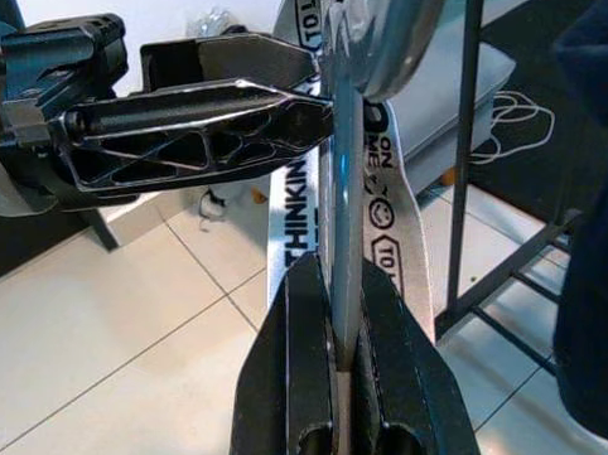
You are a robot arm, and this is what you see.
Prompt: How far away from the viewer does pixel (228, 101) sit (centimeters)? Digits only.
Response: 12.3

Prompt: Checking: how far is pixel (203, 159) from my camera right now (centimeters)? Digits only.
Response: 13.0

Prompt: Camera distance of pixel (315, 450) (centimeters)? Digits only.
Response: 6.5

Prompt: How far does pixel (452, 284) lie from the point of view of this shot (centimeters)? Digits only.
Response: 84.0

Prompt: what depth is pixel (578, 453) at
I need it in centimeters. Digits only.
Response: 85.5

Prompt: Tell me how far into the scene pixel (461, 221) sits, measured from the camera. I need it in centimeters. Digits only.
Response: 75.7

